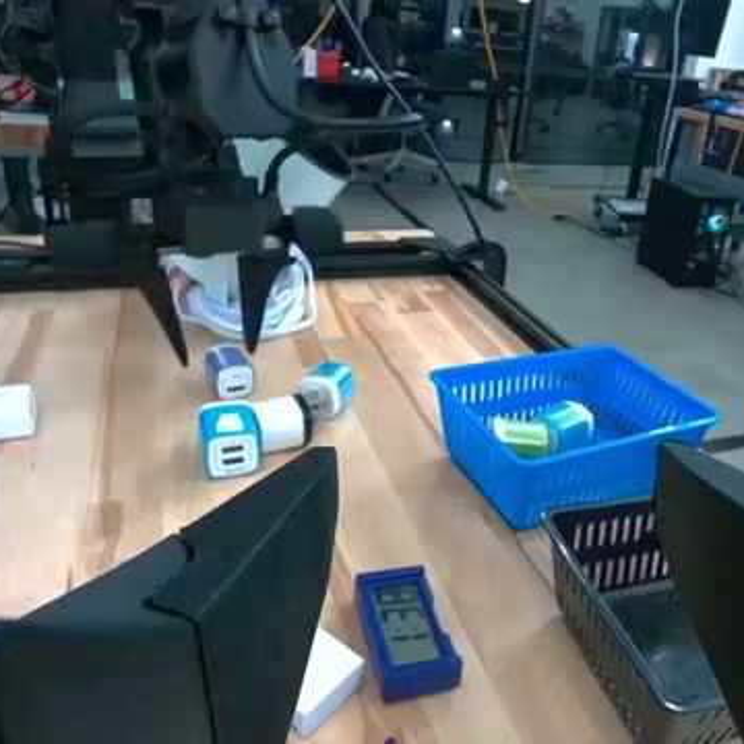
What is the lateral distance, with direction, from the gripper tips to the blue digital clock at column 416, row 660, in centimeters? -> left by 2.5
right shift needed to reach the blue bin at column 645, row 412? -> Yes
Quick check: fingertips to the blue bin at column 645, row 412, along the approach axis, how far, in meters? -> 0.328
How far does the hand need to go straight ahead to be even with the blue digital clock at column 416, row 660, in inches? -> 5.3
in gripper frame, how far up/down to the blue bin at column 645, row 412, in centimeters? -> down by 13.3
